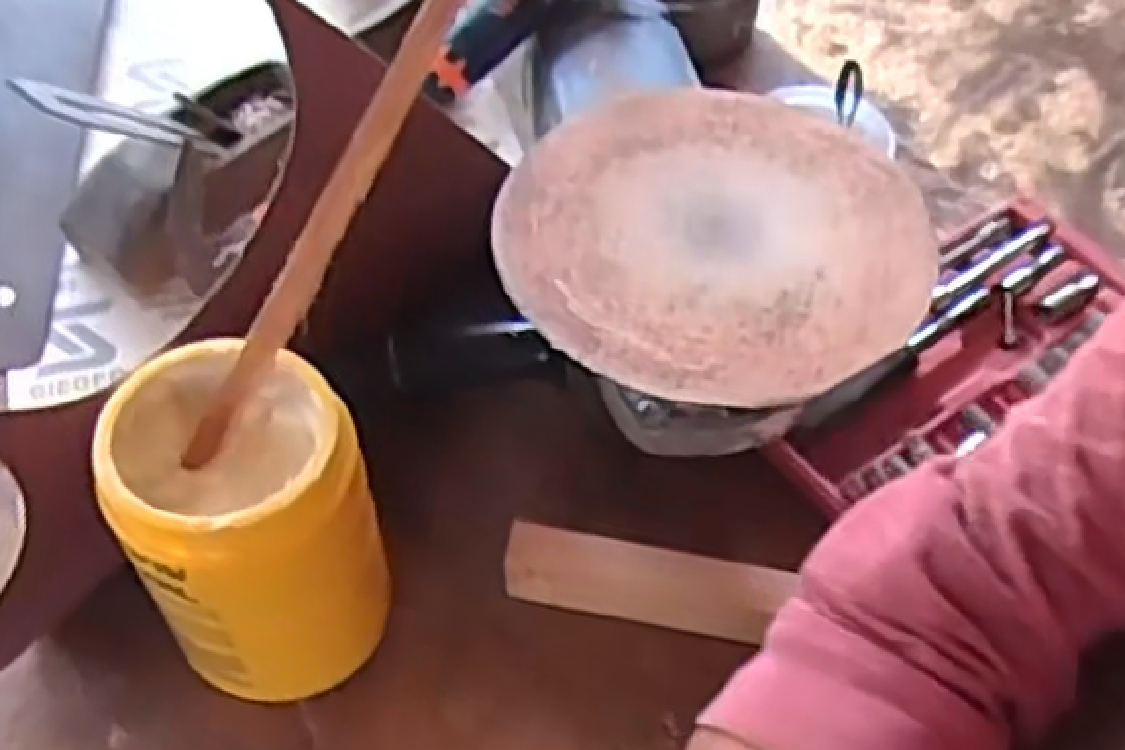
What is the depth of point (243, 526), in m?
0.47
